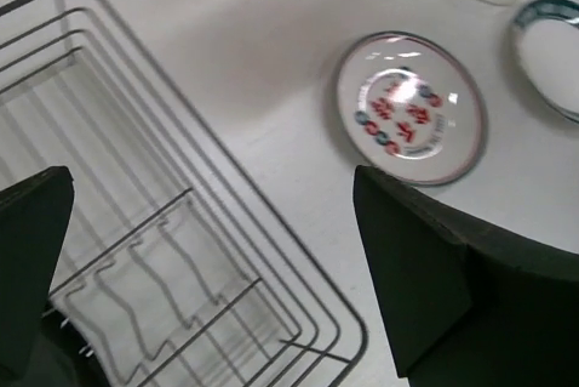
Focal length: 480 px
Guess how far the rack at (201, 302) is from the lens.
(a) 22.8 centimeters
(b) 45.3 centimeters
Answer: b
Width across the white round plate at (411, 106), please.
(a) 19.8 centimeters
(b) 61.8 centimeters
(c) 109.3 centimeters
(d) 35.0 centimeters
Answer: a
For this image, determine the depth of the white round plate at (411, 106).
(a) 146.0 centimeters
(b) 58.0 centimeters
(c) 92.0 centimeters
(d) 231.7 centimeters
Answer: b
